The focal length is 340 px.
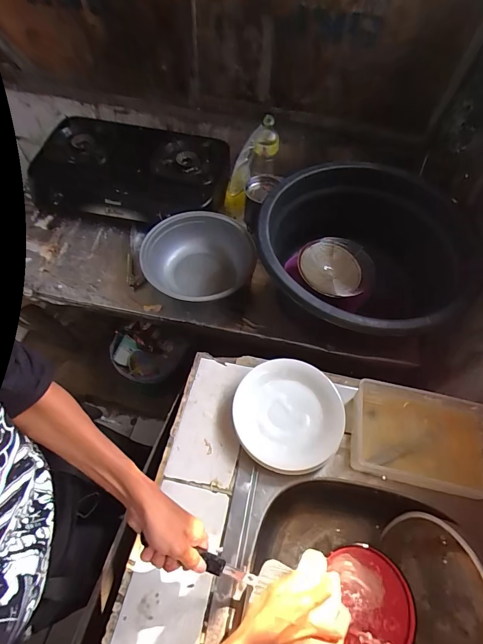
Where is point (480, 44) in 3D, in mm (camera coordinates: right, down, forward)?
(724, -841, 1044)

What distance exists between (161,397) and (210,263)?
0.53m

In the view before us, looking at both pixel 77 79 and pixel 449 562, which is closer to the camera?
pixel 449 562

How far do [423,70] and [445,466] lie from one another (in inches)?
46.28

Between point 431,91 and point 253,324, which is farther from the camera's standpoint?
point 431,91

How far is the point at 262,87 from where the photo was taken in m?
1.04

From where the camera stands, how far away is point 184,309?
936mm

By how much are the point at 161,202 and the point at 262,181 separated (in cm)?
30.4

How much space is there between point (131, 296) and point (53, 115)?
72.3cm

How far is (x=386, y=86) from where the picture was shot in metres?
1.13

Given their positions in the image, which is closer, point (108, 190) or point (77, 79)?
point (108, 190)

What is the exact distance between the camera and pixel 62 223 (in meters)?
1.03

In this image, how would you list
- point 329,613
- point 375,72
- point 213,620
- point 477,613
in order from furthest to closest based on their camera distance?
point 375,72 → point 477,613 → point 213,620 → point 329,613

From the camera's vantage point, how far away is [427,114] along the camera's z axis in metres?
1.26

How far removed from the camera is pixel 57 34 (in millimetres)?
989

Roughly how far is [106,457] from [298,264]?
0.65 m

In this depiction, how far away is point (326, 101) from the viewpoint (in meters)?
1.19

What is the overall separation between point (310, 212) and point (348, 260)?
182 mm

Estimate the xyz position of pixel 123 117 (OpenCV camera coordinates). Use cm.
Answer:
(-38.0, -66.1, 111.0)

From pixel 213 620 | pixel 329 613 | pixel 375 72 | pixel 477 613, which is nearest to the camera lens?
pixel 329 613

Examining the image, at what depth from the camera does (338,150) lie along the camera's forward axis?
1165mm

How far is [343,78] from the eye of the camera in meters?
1.07

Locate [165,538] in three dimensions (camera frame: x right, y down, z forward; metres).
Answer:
(-0.088, 0.251, 0.398)
